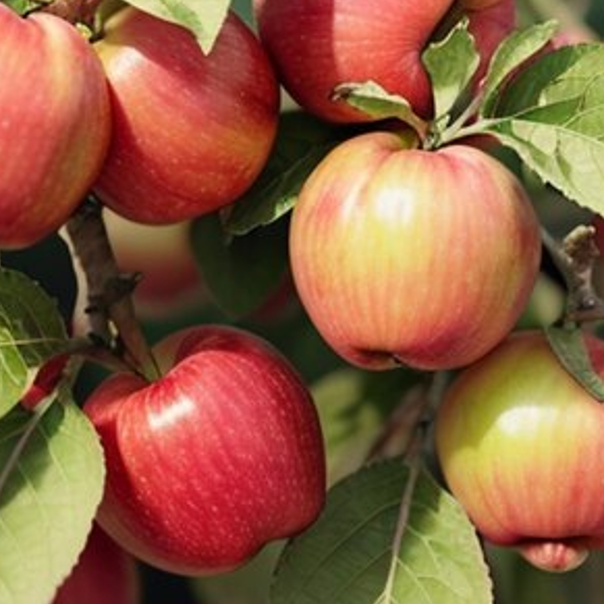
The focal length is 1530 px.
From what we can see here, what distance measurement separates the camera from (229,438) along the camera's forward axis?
57 centimetres

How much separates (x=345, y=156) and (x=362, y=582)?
0.17 m

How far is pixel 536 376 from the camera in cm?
59

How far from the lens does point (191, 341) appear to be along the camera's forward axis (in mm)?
607

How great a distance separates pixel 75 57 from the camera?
1.72ft

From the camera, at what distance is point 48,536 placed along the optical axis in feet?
1.77

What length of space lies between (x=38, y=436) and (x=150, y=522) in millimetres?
52

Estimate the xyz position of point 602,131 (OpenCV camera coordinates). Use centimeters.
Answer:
(11, -6, 56)

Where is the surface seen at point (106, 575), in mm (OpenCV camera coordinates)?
(-90, 126, 718)

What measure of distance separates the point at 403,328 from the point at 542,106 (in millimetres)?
105

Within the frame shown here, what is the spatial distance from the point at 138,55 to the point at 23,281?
0.10 meters

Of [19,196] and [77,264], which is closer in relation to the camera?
[19,196]

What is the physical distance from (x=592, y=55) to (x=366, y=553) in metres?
0.21

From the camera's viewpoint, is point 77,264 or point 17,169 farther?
point 77,264

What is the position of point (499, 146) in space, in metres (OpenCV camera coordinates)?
(0.09, -0.07, 0.66)

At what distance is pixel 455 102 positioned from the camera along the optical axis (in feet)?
2.01

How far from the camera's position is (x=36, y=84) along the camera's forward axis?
20.0 inches

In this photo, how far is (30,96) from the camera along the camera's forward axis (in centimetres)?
51

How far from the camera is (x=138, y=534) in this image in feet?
1.92

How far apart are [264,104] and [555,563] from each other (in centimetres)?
21
